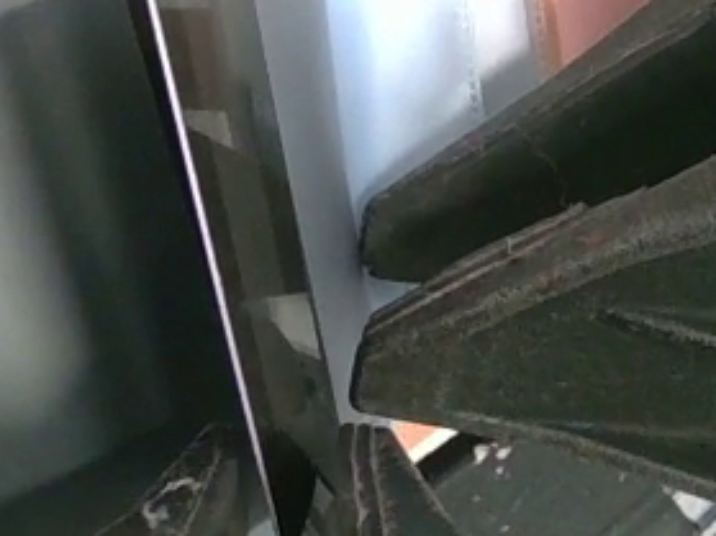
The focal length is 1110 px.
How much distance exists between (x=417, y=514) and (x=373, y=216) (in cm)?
6.9

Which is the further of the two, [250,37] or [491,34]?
[491,34]

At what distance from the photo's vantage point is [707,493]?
0.146 m

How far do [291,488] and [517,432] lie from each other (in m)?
0.033

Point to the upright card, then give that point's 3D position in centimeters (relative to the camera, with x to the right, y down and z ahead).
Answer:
[229, 170], at (-1.6, -1.2, 14.2)

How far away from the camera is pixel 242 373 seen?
0.148 meters

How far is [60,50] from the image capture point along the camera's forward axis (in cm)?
12.8

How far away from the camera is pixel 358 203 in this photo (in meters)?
0.166

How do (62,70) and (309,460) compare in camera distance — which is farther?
(309,460)

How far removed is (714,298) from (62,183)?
79 mm

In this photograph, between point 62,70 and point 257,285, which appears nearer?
point 62,70

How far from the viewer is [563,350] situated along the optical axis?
0.141 m

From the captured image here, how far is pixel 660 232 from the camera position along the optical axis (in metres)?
0.125

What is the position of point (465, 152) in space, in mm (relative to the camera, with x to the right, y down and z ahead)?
(16, -17, 165)

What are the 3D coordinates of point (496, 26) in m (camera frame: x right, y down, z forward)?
(0.022, -0.038, 0.178)

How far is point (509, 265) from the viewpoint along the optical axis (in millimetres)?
137

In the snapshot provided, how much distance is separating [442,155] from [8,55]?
2.68 inches

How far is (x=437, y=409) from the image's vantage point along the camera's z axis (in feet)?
0.482
